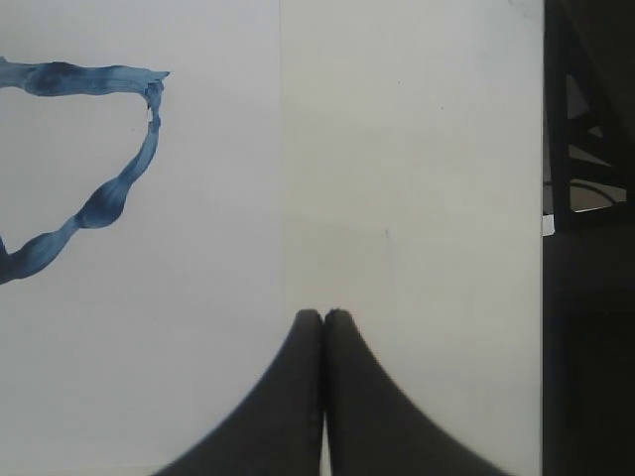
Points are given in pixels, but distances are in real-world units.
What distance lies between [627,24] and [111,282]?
38.7 centimetres

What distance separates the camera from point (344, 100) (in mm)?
303

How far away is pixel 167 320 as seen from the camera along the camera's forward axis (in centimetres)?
24.6

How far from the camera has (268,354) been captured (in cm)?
24.4

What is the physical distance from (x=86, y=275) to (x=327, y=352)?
7.70 inches

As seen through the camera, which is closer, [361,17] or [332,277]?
[332,277]

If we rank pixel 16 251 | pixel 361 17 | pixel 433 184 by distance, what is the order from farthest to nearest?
pixel 361 17
pixel 433 184
pixel 16 251

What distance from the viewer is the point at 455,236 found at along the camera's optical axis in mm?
279

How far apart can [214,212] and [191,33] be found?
0.118 metres

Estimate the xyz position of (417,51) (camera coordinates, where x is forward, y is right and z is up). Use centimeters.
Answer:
(32.4, 6.7, 10.9)

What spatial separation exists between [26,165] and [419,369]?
231 mm

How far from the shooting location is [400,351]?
0.827ft

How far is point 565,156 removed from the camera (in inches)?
13.11

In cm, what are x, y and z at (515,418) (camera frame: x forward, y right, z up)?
(24.6, 10.0, -10.1)

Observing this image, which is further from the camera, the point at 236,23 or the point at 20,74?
the point at 236,23

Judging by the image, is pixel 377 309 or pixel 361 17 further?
pixel 361 17

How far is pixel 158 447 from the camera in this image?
0.225 meters

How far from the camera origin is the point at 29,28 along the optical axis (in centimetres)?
28.3

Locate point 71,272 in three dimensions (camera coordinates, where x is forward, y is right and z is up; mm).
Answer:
(249, -123, -28)

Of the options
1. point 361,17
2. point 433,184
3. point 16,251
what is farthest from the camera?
point 361,17

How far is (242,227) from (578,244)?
0.211m

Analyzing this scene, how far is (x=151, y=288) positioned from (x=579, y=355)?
0.772 ft

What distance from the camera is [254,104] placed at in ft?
0.961
